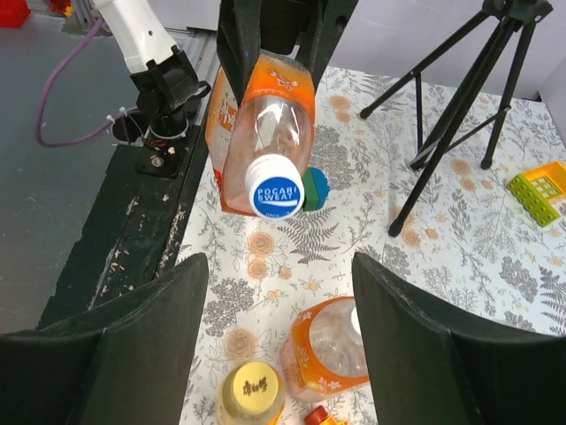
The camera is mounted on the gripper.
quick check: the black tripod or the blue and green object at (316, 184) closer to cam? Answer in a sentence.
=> Comparing the black tripod and the blue and green object at (316, 184), the smaller distance from the camera belongs to the black tripod.
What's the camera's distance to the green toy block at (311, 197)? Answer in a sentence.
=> The estimated depth of the green toy block at (311, 197) from the camera is 534 mm.
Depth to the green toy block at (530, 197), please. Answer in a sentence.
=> The distance between the lens and the green toy block at (530, 197) is 596 mm.
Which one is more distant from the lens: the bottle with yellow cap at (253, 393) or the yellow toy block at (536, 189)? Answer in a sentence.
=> Seen from the camera, of the bottle with yellow cap at (253, 393) and the yellow toy block at (536, 189) the further one is the yellow toy block.
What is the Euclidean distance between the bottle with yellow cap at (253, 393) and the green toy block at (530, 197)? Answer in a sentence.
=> The Euclidean distance from the bottle with yellow cap at (253, 393) to the green toy block at (530, 197) measures 604 mm.
